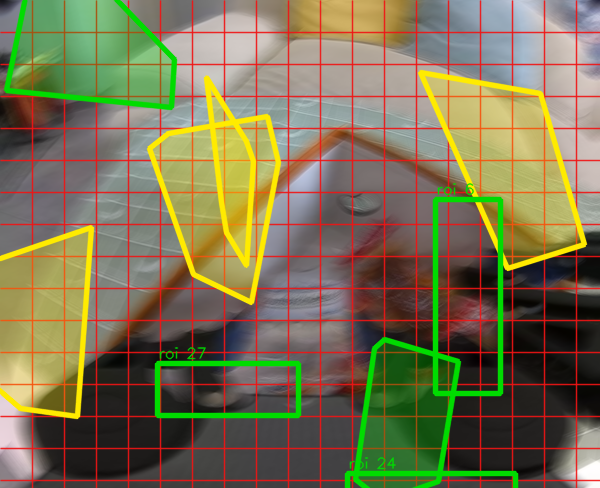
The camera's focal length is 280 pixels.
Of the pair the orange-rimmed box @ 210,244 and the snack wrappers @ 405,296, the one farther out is the snack wrappers.
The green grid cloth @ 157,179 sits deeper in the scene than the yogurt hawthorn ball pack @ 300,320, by 17.7 cm.
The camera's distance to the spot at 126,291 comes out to 24.0 cm.
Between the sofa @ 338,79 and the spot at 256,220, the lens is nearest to the spot at 256,220.
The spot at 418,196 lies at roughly 19.6 cm from the camera.
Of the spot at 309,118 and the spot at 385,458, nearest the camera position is the spot at 385,458.
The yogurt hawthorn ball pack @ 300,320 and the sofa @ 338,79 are 51.1 cm apart.
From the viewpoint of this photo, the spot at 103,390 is 5.3 cm away.
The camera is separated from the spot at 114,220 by 28.9 cm.
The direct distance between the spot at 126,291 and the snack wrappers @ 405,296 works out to 25.6 cm.
